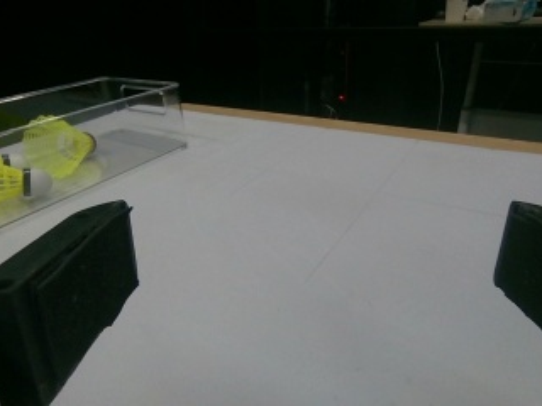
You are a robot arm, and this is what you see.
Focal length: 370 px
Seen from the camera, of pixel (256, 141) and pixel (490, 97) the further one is pixel (490, 97).
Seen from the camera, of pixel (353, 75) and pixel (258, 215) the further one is pixel (353, 75).
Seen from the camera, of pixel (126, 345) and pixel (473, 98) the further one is pixel (473, 98).
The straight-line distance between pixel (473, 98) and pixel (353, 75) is 56.3 centimeters.
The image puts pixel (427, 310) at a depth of 20.5 centimeters.
